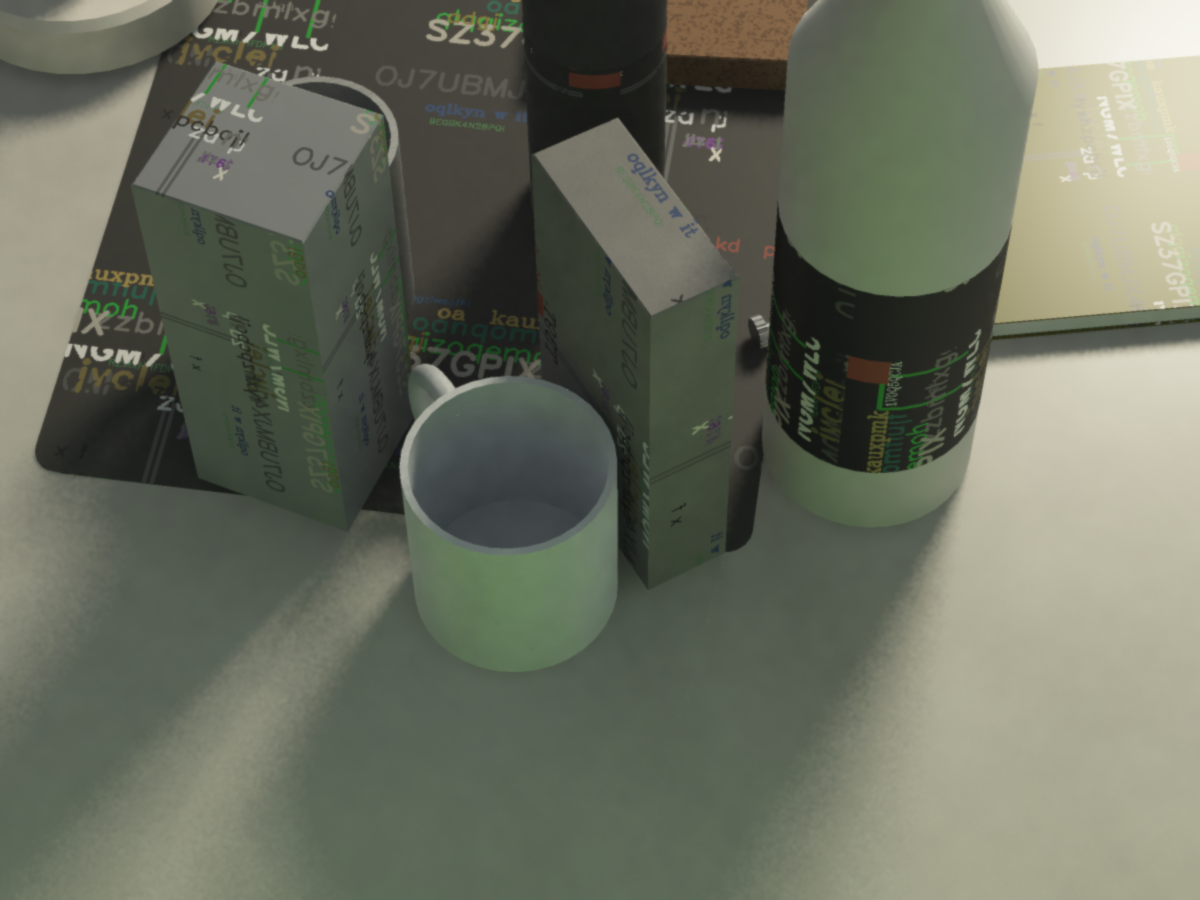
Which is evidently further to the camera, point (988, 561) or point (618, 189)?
point (988, 561)

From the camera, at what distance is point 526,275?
1.208 metres

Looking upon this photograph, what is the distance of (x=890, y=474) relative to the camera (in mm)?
1100

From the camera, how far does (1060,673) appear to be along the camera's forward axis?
3.582 feet

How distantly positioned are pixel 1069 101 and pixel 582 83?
0.251 meters

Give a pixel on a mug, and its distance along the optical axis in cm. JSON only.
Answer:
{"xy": [508, 496], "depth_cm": 113.3}

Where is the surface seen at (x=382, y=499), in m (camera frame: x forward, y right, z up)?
(1.141, -0.090, -0.021)

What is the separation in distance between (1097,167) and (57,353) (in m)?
0.466

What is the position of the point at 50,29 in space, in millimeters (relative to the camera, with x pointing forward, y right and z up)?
(1251, -250, 192)

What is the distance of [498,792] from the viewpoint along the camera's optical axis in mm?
1064

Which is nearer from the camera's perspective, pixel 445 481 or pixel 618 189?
pixel 618 189

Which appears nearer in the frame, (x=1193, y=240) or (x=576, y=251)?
(x=576, y=251)

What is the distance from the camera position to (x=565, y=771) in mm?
1069

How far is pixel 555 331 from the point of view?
1077 millimetres

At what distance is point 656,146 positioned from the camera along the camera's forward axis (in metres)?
1.183

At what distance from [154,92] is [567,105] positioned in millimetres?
233

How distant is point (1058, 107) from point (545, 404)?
317 millimetres

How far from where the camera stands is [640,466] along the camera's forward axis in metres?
1.051
